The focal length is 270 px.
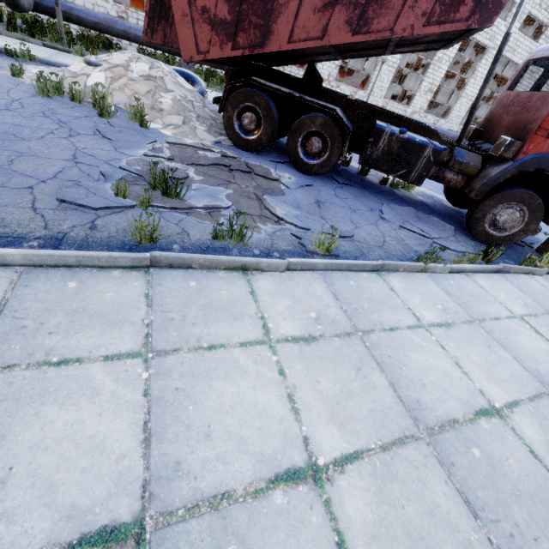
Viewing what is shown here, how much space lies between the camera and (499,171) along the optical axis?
529cm

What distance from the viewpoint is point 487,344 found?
3355mm

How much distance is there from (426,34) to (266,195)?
4.03 meters

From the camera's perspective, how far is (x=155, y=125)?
20.1 feet

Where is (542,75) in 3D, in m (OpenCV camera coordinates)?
(6.28, -4.67, 6.43)

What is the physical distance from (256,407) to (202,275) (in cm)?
145

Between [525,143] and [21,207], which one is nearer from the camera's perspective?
[21,207]

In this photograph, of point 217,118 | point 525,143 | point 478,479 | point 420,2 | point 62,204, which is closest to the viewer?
point 478,479

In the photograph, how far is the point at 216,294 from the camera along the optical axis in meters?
2.73

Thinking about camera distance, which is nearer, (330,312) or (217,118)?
(330,312)

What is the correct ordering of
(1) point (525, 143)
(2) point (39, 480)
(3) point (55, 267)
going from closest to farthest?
(2) point (39, 480) < (3) point (55, 267) < (1) point (525, 143)

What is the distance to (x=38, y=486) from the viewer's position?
138 centimetres

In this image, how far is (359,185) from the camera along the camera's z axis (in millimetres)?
7176

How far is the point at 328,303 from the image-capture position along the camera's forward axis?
123 inches

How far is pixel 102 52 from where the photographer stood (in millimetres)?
12094

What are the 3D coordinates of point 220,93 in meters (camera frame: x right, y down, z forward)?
(-2.38, -7.94, 12.01)

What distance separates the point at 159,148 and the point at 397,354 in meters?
5.26

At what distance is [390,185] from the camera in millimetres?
7883

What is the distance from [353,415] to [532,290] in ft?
16.6

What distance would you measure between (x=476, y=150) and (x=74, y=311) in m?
7.78

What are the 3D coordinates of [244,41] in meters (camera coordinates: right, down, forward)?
(-0.57, -4.47, 5.27)

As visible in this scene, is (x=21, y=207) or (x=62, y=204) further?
(x=62, y=204)

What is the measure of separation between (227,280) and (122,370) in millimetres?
1318
